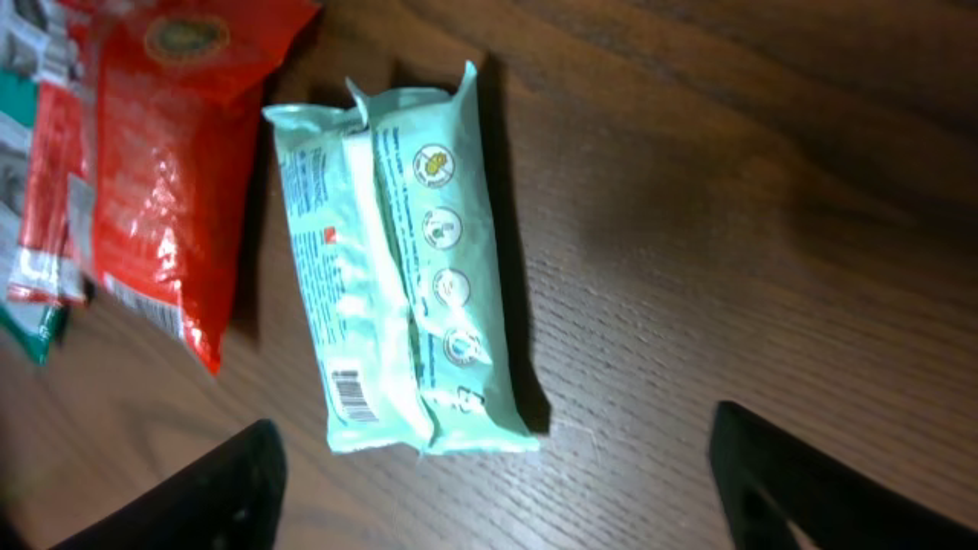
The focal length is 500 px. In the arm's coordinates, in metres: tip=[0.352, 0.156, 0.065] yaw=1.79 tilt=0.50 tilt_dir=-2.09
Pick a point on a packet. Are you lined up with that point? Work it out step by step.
Packet: at (391, 234)
Where the gripper would land: (572, 356)
Gap right in the image ~ -0.053 m
Gap up in the image ~ 0.039 m
Image right, in the arm's axes = (cos(yaw), sin(yaw)) = (cos(1.79), sin(1.79)) = (-0.217, 0.976)
Image up, in the arm's axes = (-sin(yaw), cos(yaw)) = (-0.976, -0.217)
Move = gap right * image right + gap up * image up = -0.053 * (-0.217, 0.976) + 0.039 * (-0.976, -0.217) = (-0.027, -0.060) m
Goal = tip + move = (0.352, 0.156) + (-0.027, -0.060) = (0.325, 0.096) m
Length of the move = sqrt((-0.027)**2 + (-0.060)**2) = 0.066 m
Lined up (within 0.02 m)? 0.066 >= 0.02, so no
